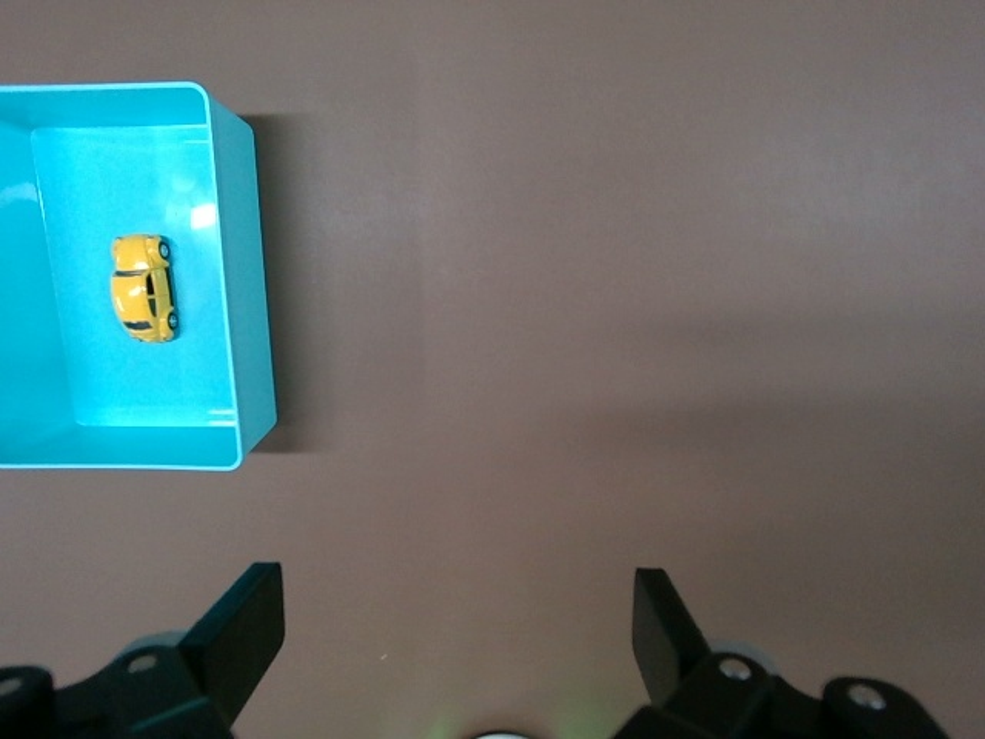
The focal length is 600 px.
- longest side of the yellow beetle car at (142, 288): 10.2cm
